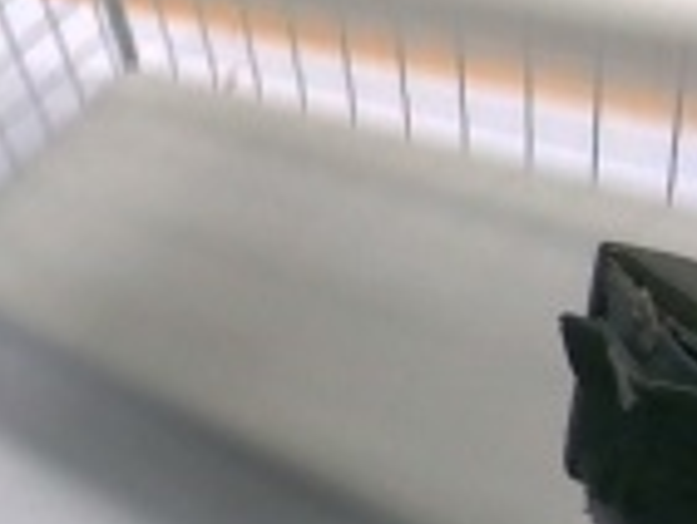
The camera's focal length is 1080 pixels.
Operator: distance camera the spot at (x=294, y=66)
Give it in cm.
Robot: 50.3 centimeters
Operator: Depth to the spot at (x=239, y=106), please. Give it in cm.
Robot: 49.0 centimeters
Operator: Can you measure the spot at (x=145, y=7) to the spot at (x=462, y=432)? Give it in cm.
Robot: 30.9 centimeters
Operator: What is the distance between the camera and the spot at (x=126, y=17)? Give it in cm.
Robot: 52.2 centimeters
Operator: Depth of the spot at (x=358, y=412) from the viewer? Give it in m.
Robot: 0.364 meters
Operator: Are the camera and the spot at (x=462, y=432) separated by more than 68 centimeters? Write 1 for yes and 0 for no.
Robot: 0
